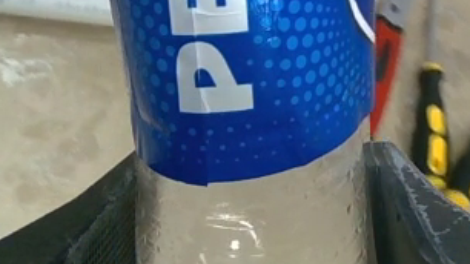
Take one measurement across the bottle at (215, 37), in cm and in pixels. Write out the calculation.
Actual size ~ 4.2 cm
Opposite edges: (120, 39), (372, 36)
Size in pixels = sqrt((372 - 120)**2 + (39 - 36)**2) = 252 px
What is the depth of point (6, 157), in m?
0.393
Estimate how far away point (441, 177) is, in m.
0.510
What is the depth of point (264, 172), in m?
0.106
